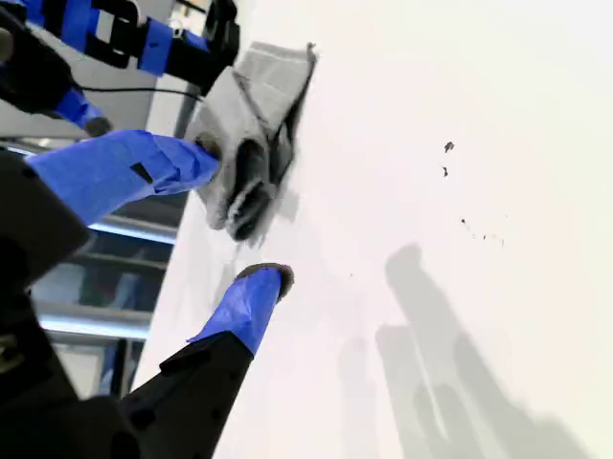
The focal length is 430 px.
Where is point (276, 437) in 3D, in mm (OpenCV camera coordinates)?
(-17, 105, 219)

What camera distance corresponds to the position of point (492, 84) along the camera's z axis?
133 mm

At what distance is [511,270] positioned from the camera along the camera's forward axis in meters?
0.11

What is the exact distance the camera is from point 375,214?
7.00 inches

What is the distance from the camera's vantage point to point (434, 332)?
5.30 inches

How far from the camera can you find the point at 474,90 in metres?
0.14

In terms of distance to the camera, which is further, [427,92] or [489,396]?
[427,92]

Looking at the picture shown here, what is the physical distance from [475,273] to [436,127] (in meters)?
0.06

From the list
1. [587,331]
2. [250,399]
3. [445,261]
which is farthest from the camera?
[250,399]

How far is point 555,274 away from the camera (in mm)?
103

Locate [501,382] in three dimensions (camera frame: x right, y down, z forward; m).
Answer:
(0.048, 0.039, 0.110)

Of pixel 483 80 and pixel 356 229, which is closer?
pixel 483 80

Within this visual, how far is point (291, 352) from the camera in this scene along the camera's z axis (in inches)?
8.78

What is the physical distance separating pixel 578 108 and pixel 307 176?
0.515 feet

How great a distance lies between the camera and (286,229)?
0.26 meters

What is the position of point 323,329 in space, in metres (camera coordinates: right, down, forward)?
(0.006, 0.046, 0.198)

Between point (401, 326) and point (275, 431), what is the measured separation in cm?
11.3

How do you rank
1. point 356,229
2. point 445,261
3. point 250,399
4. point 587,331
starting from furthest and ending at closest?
point 250,399 > point 356,229 > point 445,261 > point 587,331

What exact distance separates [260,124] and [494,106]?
0.568 feet

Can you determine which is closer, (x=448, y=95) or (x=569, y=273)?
(x=569, y=273)

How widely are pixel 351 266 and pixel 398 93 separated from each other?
0.246 ft

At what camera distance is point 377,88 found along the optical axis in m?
0.20

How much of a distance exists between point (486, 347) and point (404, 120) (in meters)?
0.09
